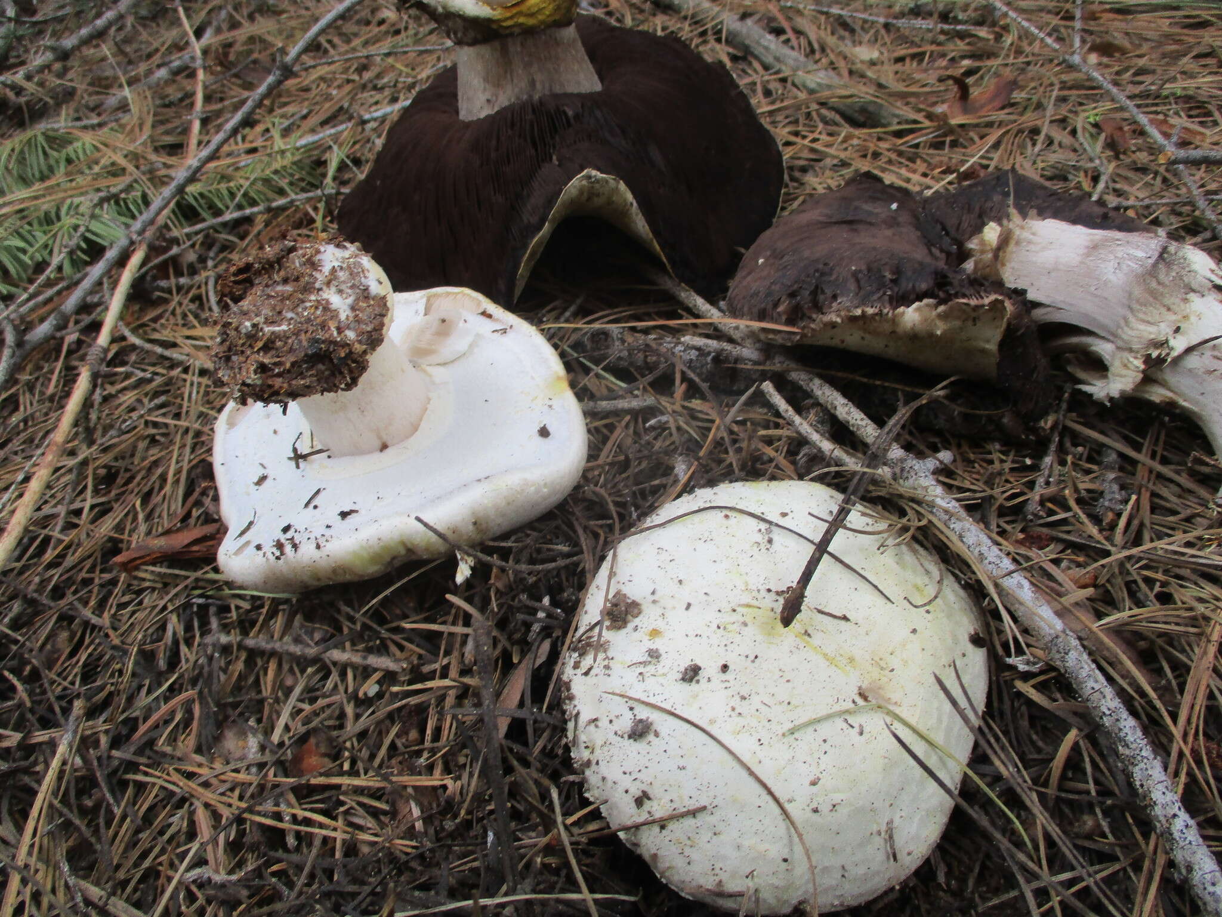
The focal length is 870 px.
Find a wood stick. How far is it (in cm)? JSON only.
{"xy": [313, 653], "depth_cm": 21.8}
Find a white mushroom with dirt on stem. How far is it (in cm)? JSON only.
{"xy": [377, 421], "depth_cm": 21.2}
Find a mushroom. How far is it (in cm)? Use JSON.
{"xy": [561, 154], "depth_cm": 24.2}
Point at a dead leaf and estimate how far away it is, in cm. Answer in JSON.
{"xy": [172, 547], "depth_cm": 24.0}
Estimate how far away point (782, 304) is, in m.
0.218
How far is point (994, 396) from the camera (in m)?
0.226
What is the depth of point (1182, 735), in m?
0.182
